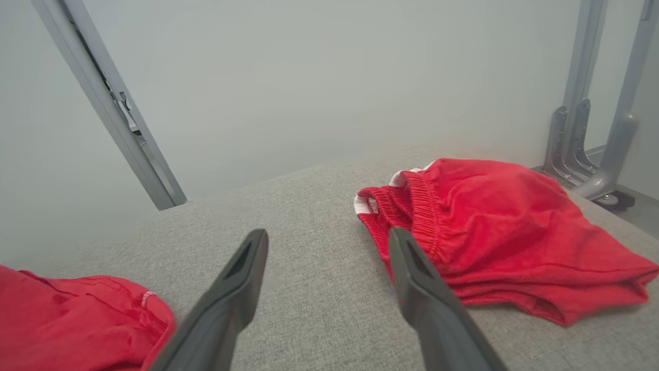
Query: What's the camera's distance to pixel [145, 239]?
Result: About 33.6 centimeters.
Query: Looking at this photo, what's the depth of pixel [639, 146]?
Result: About 61.0 centimeters.
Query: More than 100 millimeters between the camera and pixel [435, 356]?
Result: No.
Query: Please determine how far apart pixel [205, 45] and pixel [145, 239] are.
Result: About 41.0 centimeters.
